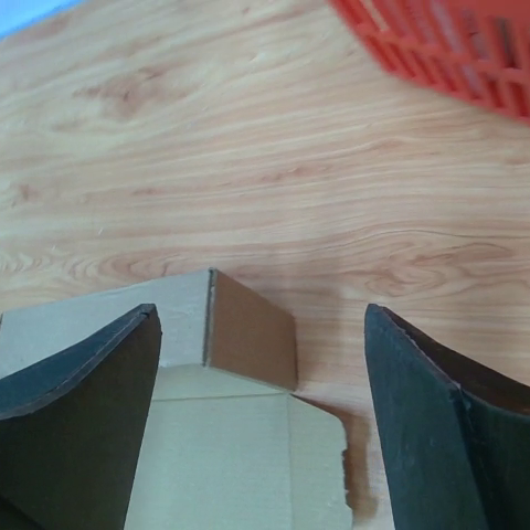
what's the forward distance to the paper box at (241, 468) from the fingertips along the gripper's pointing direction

1.0 cm

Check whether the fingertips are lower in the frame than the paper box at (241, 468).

no

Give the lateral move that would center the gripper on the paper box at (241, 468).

left 0.7 cm

